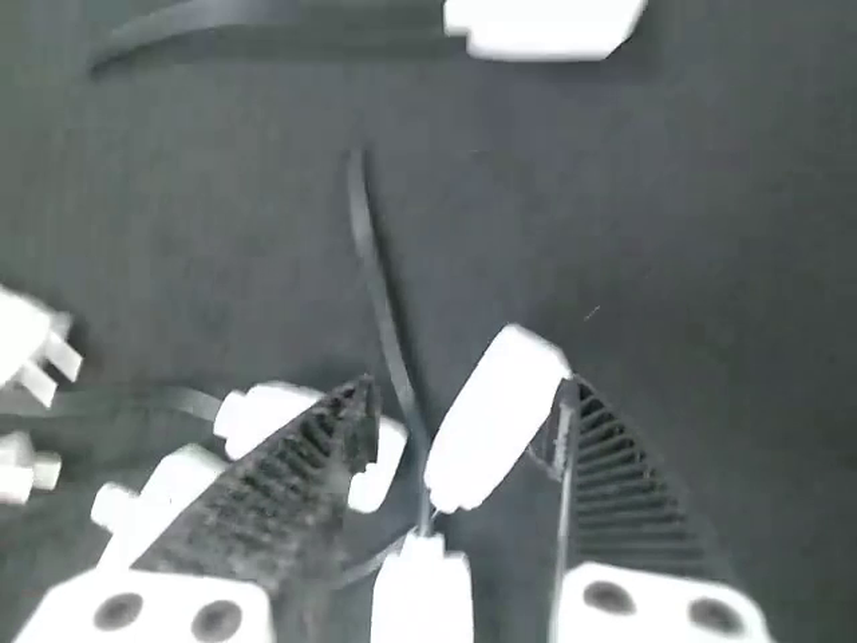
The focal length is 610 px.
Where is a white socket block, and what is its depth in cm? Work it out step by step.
Position in the image: (489, 415)
Opposite edges: (437, 511), (544, 339)
Span in the image = √((544 − 437)² + (511 − 339)²) = 203 px
Real span ≈ 6.1 cm
Distance = focal length × real span / span in the image = 610 × 6.1 / 203 = 18.3 cm
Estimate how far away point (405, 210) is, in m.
0.202
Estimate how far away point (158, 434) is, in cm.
20.4
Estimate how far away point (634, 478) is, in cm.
9.8
